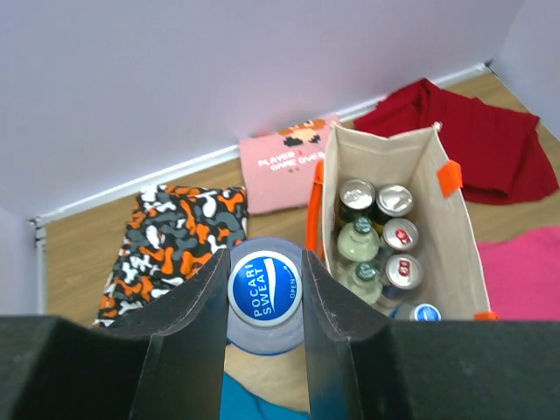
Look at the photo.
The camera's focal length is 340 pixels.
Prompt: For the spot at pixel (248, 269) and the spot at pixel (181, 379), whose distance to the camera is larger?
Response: spot at pixel (248, 269)

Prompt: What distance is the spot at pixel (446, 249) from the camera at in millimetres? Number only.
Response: 458

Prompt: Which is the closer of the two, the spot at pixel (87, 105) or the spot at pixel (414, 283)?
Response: spot at pixel (414, 283)

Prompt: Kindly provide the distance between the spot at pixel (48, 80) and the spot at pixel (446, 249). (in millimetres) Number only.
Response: 646

